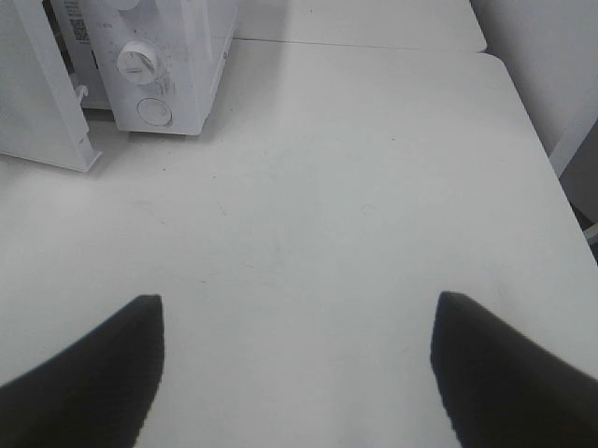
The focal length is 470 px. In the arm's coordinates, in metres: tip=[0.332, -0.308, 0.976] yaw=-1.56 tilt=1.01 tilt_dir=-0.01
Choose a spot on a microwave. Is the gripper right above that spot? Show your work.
Microwave: at (188, 56)
Spot straight below the gripper: below the image
Offset right in the image ≈ -0.093 m
Offset up in the image ≈ 0.341 m
Image right, in the arm's axes = (cos(yaw), sin(yaw)) = (cos(-1.56), sin(-1.56)) = (0.011, -1.000)
Image up, in the arm's axes = (-sin(yaw), cos(yaw)) = (1.000, 0.011)
Move = offset right × image right + offset up × image up = -0.093 × (0.011, -1.000) + 0.341 × (1.000, 0.011) = (0.340, 0.097) m
New position = tip + move = (0.332, -0.308) + (0.340, 0.097) = (0.672, -0.211) m
Distance to move = √(0.340² + 0.097²) = 0.354 m
Lined up (within 0.02 m)? 0.354 ≥ 0.02, so no
